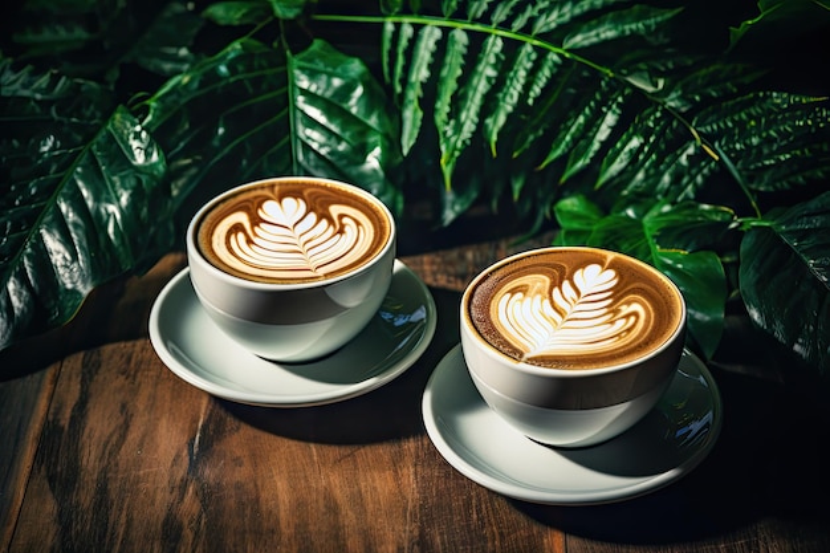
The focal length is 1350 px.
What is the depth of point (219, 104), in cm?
85.0
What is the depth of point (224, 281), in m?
0.704
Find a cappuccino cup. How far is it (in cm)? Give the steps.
Position in the image: (572, 342)
Edges: (463, 340), (683, 342)
Size in the image = √((683 − 463)² + (342 − 340)²) = 220 px
Actual size ≈ 10.8 cm
Distance = focal length × actual size ÷ size in the image = 1350 × 10.8 ÷ 220 = 66.3 cm
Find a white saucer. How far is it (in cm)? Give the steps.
Position in the image: (576, 466)
Edges: (430, 436), (713, 442)
Size in the image = √((713 − 430)² + (442 − 436)²) = 283 px
Actual size ≈ 14.2 cm
Distance = focal length × actual size ÷ size in the image = 1350 × 14.2 ÷ 283 = 67.7 cm
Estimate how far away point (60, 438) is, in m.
0.726
